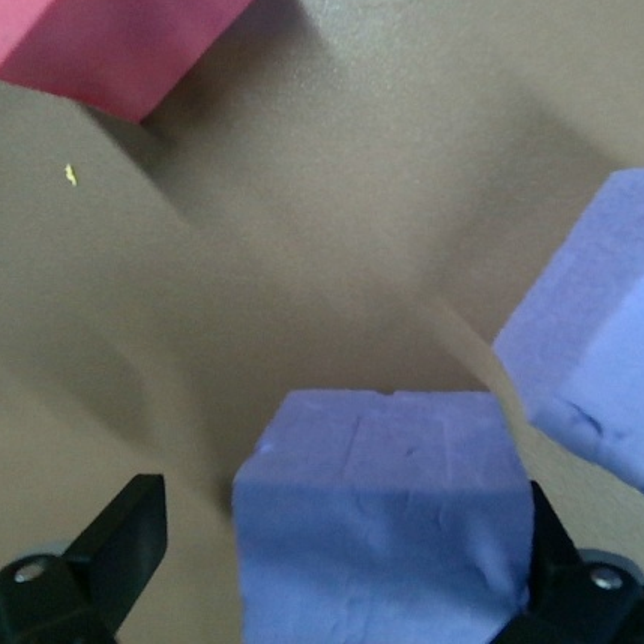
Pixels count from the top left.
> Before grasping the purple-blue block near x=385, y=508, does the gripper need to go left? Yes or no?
no
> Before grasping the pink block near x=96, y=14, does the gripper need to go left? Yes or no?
yes
